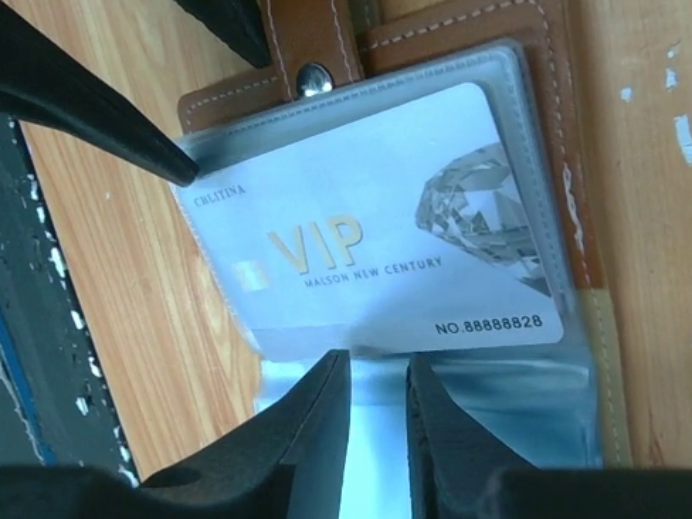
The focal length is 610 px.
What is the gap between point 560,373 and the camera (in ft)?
0.396

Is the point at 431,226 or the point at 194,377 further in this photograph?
the point at 194,377

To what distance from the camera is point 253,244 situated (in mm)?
151

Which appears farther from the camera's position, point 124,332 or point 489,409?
point 124,332

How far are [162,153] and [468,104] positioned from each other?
6.5 centimetres

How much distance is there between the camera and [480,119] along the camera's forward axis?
10.9 centimetres

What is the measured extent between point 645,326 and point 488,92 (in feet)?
0.183

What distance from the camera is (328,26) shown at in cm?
12.5

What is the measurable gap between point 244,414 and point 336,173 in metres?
0.103

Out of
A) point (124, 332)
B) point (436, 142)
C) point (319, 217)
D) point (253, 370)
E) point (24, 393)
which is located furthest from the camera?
point (24, 393)

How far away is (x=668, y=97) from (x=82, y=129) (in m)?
0.106

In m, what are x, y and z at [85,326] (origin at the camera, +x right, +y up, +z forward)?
(-0.099, -0.026, 0.243)

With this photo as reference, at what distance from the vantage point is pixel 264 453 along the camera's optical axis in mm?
84

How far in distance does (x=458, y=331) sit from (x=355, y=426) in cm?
4.1

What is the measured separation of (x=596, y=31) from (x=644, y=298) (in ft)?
0.168

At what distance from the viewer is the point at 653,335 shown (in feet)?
0.382

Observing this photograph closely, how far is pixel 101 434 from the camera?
259 millimetres

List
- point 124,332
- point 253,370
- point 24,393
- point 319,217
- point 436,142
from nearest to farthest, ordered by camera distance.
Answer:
point 436,142, point 319,217, point 253,370, point 124,332, point 24,393

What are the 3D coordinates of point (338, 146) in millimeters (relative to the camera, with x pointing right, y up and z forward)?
(-1, 23, 127)

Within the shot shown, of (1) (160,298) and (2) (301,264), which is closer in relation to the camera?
(2) (301,264)

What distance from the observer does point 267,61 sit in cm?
14.3

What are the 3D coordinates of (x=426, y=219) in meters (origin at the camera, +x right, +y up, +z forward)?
(0.016, 0.008, 0.122)

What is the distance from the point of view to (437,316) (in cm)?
13.0
